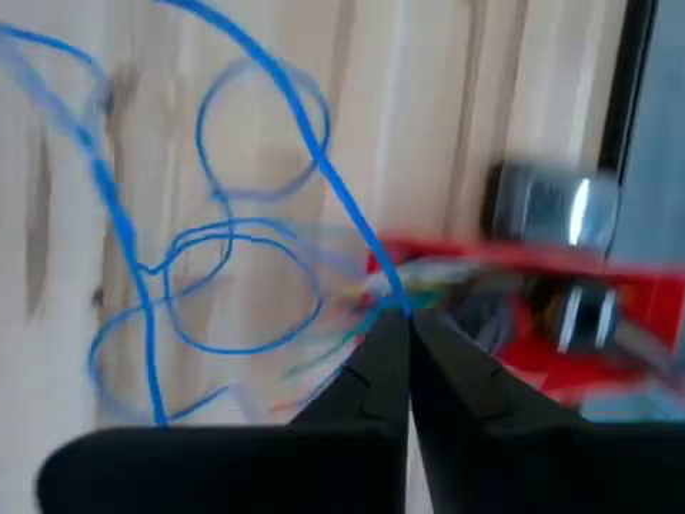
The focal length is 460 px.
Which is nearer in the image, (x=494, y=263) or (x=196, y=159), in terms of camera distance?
(x=196, y=159)

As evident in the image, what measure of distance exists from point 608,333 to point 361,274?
22.0 cm

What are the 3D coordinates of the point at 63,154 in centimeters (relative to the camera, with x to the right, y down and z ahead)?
(-14.3, -5.2, 24.1)

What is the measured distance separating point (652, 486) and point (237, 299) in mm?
282

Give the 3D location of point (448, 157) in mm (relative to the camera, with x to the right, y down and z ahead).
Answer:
(86, -79, 364)

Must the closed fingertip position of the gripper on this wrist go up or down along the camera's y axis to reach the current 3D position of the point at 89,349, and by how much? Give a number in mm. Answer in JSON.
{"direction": "down", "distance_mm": 34}

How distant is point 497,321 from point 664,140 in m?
2.126

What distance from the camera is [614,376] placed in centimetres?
37.9

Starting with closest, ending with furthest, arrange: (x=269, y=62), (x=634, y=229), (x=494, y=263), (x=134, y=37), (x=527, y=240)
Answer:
(x=134, y=37), (x=269, y=62), (x=494, y=263), (x=527, y=240), (x=634, y=229)

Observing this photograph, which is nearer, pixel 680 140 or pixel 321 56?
pixel 321 56

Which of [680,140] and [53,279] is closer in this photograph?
[53,279]

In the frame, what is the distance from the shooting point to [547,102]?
0.408 m

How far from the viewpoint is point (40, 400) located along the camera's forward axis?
257 millimetres

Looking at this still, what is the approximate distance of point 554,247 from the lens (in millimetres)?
405

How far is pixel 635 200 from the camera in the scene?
74.81 inches

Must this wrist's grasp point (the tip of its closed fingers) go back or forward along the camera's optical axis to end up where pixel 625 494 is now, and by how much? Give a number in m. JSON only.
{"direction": "back", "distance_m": 0.075}

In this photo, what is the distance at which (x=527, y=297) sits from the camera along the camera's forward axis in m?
0.390

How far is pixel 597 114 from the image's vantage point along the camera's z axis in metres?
0.446

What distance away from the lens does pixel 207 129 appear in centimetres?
27.3

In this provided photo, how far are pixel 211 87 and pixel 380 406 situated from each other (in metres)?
0.252

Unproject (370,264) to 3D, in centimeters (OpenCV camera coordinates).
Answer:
(2.1, 0.6, 33.8)

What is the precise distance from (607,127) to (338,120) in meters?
0.312

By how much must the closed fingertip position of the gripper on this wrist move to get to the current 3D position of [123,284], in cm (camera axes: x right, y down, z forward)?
(-14.0, -0.2, 15.8)

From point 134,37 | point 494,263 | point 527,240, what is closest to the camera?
point 134,37

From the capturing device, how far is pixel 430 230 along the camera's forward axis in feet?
1.212

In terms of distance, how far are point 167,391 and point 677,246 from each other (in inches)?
100.24

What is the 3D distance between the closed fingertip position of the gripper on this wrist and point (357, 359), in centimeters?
3.4
